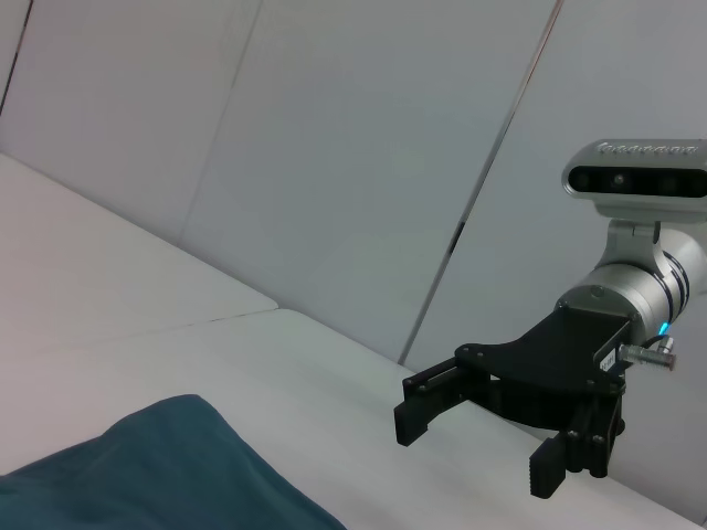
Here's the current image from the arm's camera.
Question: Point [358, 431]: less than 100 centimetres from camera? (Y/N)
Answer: Y

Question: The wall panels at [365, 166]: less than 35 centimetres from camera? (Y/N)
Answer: N

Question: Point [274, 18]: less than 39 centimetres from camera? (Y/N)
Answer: N

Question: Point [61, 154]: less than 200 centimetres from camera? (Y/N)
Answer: Y

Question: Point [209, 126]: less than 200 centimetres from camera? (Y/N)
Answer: Y

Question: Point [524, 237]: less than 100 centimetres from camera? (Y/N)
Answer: Y

